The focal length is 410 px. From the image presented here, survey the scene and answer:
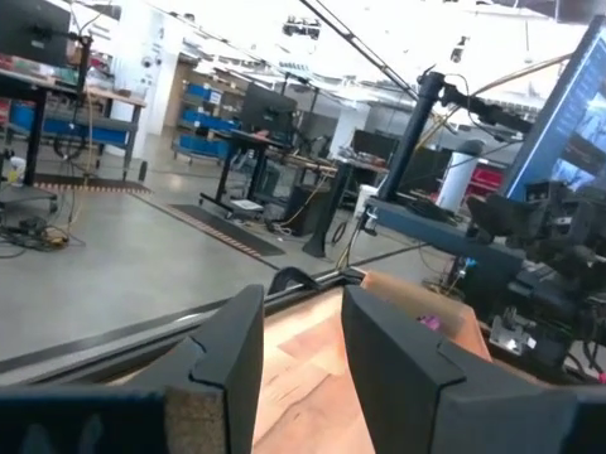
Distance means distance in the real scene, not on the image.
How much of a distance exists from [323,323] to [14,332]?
1762 millimetres

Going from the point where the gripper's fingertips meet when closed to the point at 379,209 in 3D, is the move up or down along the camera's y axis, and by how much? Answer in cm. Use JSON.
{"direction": "up", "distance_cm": 6.6}

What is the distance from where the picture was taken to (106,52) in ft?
17.521

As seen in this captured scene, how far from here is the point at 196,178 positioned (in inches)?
241.39

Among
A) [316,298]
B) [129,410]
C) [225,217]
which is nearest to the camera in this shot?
[129,410]

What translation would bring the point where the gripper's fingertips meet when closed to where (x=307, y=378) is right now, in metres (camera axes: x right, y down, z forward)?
(0.004, 0.157, 0.366)

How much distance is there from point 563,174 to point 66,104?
12.433 feet

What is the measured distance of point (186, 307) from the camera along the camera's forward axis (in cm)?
250.4

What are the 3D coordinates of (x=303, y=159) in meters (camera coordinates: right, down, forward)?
(-0.004, -0.822, 5.020)

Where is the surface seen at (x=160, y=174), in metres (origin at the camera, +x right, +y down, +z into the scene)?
(-2.096, -0.771, 5.867)

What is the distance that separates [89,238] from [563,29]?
5.448 m

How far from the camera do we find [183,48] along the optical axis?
245.86 inches

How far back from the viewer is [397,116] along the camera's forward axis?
6059 millimetres

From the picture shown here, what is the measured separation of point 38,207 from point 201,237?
1.424m

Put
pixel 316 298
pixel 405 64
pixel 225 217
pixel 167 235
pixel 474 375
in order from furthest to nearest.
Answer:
pixel 405 64
pixel 225 217
pixel 167 235
pixel 316 298
pixel 474 375

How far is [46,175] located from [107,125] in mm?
1121

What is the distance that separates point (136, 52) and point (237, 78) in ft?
4.958

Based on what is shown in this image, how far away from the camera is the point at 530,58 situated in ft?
16.731

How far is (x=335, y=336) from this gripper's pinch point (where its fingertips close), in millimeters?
517

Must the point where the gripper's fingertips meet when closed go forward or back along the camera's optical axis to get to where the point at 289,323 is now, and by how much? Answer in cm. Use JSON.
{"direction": "forward", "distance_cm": 49.1}

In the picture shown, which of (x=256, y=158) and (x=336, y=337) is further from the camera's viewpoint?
(x=256, y=158)

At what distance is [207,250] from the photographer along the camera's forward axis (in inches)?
142.60

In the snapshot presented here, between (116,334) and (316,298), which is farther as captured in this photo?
(116,334)

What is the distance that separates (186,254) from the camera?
3361 millimetres

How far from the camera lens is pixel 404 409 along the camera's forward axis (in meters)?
0.071

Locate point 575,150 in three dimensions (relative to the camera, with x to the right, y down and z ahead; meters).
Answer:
(0.620, -0.175, 0.989)

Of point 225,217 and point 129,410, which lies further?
point 225,217
